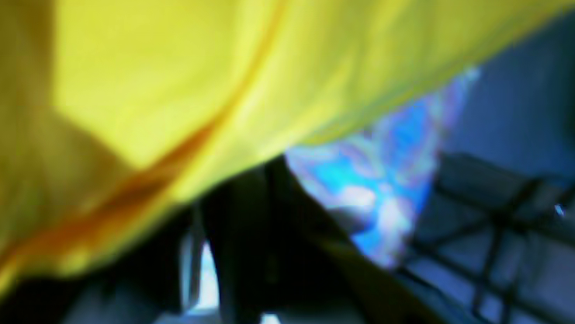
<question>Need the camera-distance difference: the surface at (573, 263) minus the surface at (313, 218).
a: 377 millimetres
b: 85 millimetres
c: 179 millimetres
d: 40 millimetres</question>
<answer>b: 85 millimetres</answer>
